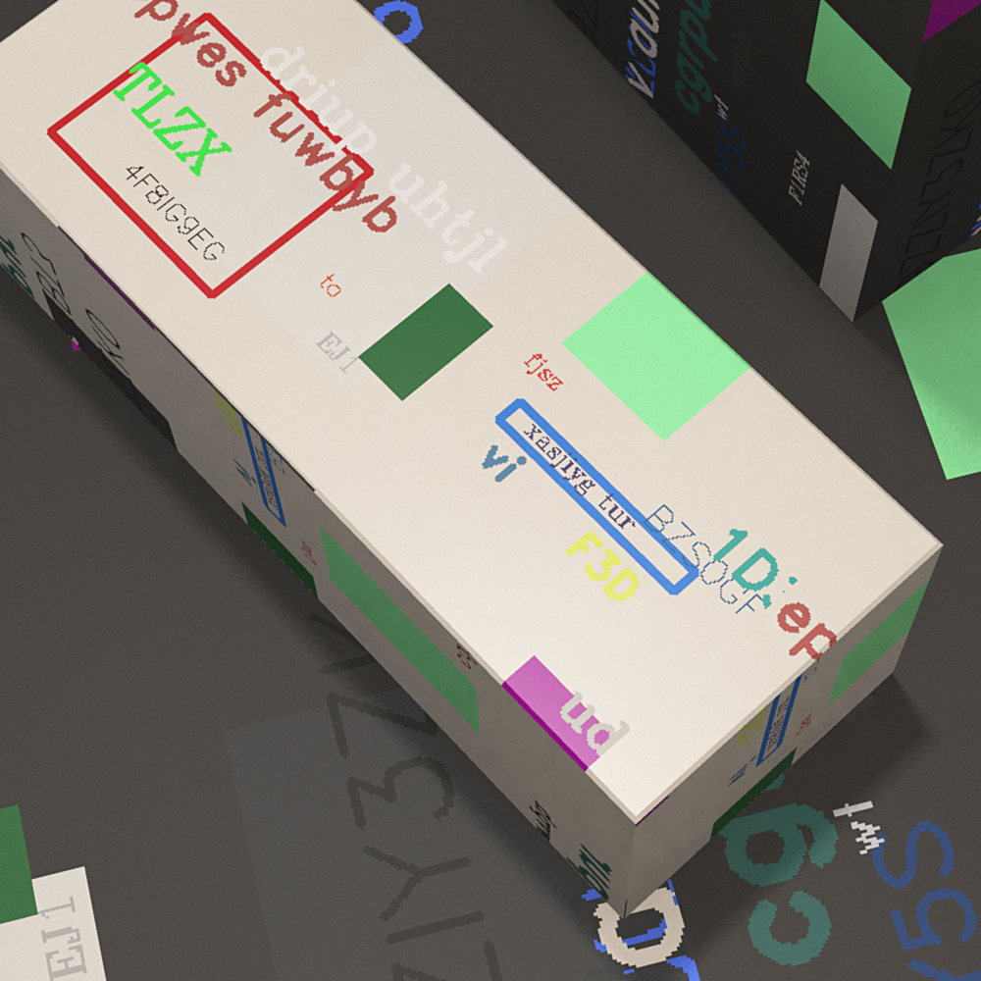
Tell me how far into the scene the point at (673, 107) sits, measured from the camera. 51.7 centimetres
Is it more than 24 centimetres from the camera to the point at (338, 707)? yes
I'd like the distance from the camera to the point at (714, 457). 42.1 centimetres
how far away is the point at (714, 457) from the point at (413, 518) 5.3 centimetres
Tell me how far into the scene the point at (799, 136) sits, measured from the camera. 47.4 centimetres
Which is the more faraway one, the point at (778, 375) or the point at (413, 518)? the point at (778, 375)
